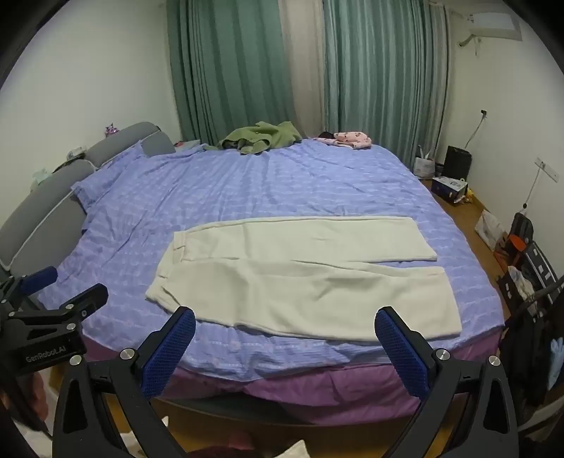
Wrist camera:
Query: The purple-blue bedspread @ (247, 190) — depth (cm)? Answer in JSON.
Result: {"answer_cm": 96.4}
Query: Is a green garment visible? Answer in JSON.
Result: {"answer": true}
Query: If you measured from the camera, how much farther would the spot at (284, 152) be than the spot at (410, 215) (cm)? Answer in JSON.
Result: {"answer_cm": 55.5}
